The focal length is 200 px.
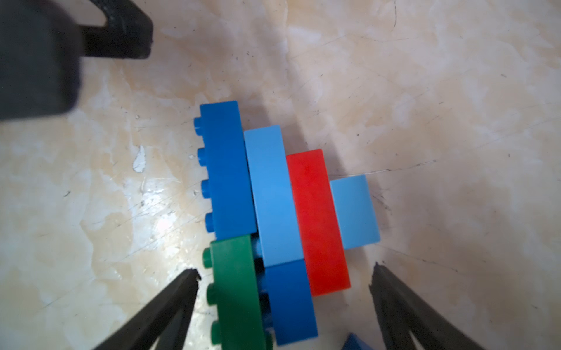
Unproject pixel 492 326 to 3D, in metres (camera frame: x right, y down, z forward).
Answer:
(0.129, 0.089, 0.121)

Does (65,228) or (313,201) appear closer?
(313,201)

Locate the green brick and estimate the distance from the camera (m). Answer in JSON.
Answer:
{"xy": [237, 288], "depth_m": 0.091}

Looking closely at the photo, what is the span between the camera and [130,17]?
3.24 inches

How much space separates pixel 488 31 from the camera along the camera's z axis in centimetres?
15.5

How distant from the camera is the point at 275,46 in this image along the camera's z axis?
147 mm

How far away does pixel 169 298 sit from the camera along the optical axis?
0.075 m

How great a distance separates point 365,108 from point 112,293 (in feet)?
0.644

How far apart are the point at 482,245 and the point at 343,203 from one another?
0.353 feet

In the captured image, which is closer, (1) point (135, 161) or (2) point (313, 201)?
(2) point (313, 201)

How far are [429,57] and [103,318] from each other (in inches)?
10.73

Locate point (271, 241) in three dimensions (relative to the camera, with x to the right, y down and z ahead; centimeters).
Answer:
(-0.5, 3.2, 9.6)

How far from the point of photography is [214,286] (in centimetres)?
9.1

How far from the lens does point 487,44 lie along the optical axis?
153 millimetres

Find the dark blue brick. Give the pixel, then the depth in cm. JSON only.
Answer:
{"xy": [224, 169], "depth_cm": 10.0}

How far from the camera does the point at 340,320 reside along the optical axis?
0.119 metres

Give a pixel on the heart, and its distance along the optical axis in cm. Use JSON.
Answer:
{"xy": [273, 197], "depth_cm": 9.9}

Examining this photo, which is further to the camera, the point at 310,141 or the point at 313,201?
the point at 310,141

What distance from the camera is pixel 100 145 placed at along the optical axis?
130 mm

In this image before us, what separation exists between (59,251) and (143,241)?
0.163ft
